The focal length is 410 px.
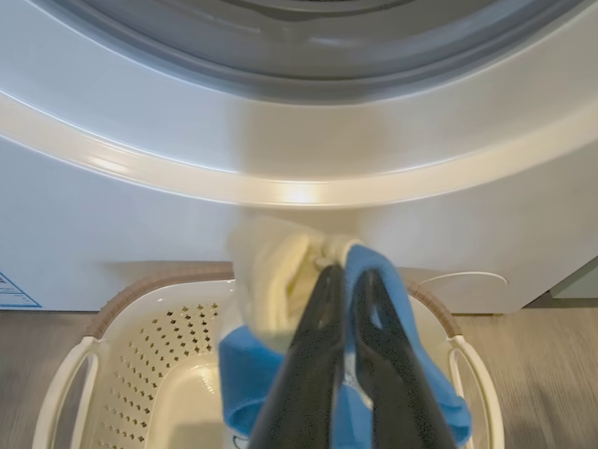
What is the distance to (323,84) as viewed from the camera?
0.715 feet

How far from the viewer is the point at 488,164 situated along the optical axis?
248mm

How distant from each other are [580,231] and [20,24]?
15.33 inches

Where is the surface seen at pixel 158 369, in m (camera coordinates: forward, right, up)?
(0.385, -0.126, -0.132)

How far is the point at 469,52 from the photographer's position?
0.640 feet

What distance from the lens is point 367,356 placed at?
7.5cm

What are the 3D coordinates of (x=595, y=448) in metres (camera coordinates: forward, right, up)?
(0.419, 0.340, -0.261)

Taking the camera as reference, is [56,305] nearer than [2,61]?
No

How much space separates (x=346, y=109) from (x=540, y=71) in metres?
0.11

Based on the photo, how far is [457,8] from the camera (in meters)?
0.20

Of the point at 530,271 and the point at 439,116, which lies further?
the point at 530,271

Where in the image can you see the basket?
(63, 405)

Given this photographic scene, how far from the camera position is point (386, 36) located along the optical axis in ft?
0.65

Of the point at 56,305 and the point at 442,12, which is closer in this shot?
the point at 442,12

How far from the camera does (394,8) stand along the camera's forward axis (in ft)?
0.74

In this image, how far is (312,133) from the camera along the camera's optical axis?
0.25m

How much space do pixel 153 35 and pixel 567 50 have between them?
0.21 metres

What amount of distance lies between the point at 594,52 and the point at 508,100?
48mm
